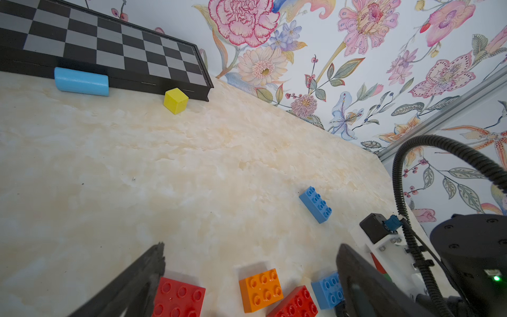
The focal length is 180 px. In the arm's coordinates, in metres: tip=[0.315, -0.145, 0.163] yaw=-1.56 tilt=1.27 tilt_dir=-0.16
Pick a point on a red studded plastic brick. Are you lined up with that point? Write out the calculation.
Red studded plastic brick: pixel (178, 298)
Going straight down, the gripper lands at: (188, 293)
Gap right in the image ~ -0.009 m
Gap up in the image ~ -0.004 m
Image right, in the arm's axes = (cos(yaw), sin(yaw)) = (cos(-1.56), sin(-1.56)) = (0.011, -1.000)
Image up, in the arm's axes = (-sin(yaw), cos(yaw)) = (1.000, 0.011)
Move = gap right * image right + gap up * image up = -0.009 * (0.011, -1.000) + (-0.004) * (1.000, 0.011) = (-0.004, 0.009) m
Target = tip + move = (0.315, -0.145) + (-0.004, 0.009) = (0.311, -0.136) m
Distance to move = sqrt((-0.004)**2 + 0.009**2) = 0.010 m
Lined up (within 0.02 m)? 0.010 < 0.02, so yes
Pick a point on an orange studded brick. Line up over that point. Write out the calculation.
Orange studded brick: pixel (260, 287)
Going straight down, the gripper lands at: (188, 293)
Gap right in the image ~ 0.085 m
Gap up in the image ~ 0.010 m
Image right, in the arm's axes = (cos(yaw), sin(yaw)) = (cos(-1.56), sin(-1.56)) = (0.011, -1.000)
Image up, in the arm's axes = (-sin(yaw), cos(yaw)) = (1.000, 0.011)
Move = gap right * image right + gap up * image up = 0.085 * (0.011, -1.000) + 0.010 * (1.000, 0.011) = (0.011, -0.085) m
Target = tip + move = (0.315, -0.145) + (0.011, -0.085) = (0.326, -0.230) m
Distance to move = sqrt(0.011**2 + (-0.085)**2) = 0.086 m
Already lined up (within 0.02 m)? 0.086 >= 0.02, so no
